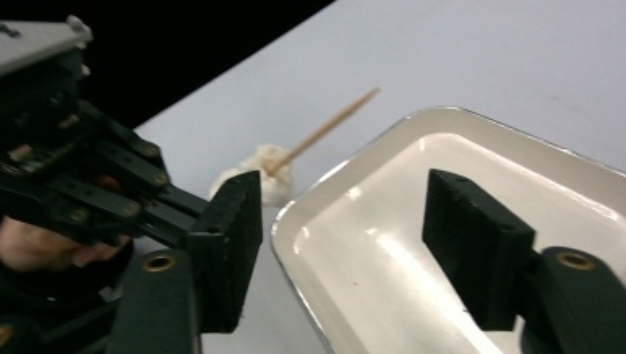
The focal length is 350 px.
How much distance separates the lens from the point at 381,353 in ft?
0.522

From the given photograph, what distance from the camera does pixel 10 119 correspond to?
5.68 inches

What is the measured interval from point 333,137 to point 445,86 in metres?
0.097

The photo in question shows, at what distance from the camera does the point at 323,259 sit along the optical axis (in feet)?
0.683

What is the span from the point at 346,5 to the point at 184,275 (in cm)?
51.1

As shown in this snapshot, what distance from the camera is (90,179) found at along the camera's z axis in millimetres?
187

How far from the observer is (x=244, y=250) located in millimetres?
84

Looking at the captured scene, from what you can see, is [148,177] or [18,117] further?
[148,177]

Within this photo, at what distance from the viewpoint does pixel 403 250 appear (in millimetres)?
191

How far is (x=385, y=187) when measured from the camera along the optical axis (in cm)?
22.8

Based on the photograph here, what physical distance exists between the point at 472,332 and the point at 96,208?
0.176m

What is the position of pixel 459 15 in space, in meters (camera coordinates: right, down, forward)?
(0.146, -0.161, 0.347)

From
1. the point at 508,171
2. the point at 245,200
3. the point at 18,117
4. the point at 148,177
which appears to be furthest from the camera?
the point at 508,171

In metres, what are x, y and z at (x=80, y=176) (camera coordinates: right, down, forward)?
(-0.121, 0.000, 0.181)

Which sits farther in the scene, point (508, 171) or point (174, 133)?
point (174, 133)

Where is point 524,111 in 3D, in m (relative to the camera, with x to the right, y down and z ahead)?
(0.137, -0.043, 0.226)

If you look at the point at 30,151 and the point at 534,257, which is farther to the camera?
the point at 30,151

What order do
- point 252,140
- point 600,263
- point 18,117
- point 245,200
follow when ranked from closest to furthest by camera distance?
point 600,263 → point 245,200 → point 18,117 → point 252,140

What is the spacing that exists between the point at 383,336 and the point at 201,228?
124 millimetres

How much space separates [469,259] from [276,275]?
154 mm

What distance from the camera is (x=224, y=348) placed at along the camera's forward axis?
196mm

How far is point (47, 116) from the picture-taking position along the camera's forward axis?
0.161 meters

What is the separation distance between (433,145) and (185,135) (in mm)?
287
